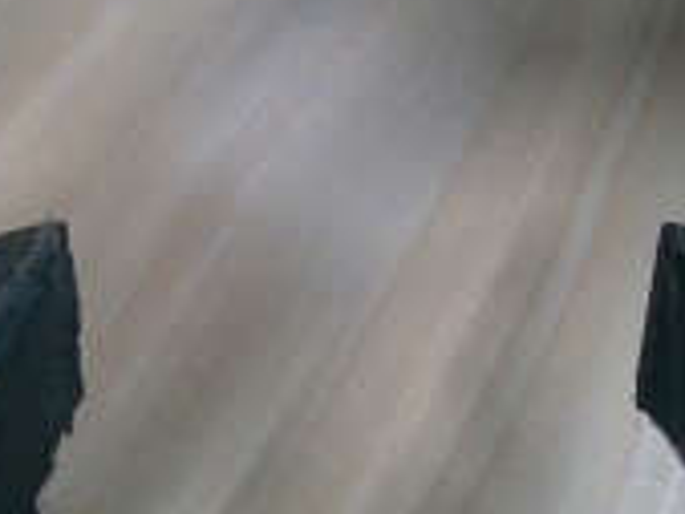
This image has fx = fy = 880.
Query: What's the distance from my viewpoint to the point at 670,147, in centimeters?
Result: approximately 17.0 cm
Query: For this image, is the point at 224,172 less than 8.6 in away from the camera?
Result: yes
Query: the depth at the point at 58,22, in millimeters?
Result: approximately 183 mm
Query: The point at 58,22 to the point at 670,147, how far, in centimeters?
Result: approximately 12.7 cm
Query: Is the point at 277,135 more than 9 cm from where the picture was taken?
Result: yes
